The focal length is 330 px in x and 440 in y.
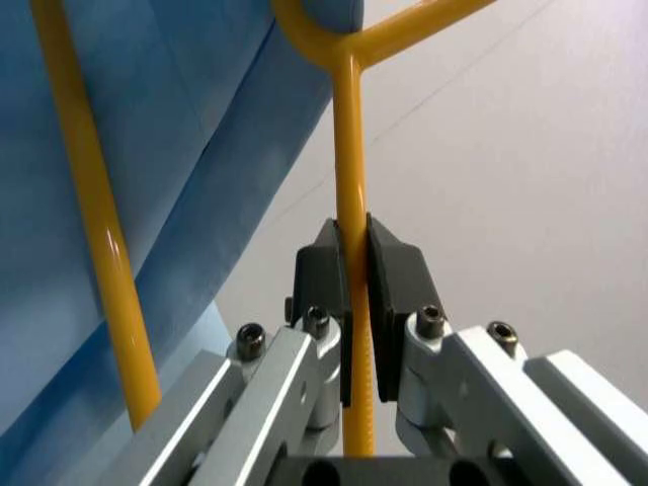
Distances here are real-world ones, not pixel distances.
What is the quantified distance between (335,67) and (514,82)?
2.136 ft

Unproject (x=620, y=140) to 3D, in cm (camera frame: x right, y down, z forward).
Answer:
(56.7, -14.6, 61.9)

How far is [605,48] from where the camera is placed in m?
0.636

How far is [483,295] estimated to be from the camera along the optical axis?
1.915 feet

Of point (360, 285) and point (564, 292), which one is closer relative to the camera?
point (360, 285)

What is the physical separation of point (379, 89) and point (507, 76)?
0.823 feet

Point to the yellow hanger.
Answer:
(350, 203)

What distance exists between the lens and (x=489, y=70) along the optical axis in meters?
0.639

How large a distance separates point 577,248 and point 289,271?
0.531 m

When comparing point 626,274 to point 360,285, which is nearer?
point 360,285

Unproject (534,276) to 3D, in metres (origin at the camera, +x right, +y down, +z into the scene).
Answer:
(0.391, 0.046, 0.600)

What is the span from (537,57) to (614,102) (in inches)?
6.21

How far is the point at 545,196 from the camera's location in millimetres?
614

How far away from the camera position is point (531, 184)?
0.618 m

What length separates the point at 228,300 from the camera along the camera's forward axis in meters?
0.584

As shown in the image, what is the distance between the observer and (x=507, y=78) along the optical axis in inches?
25.06

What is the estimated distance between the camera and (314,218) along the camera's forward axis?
23.63 inches

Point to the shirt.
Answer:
[182,91]

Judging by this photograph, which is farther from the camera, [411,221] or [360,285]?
[411,221]
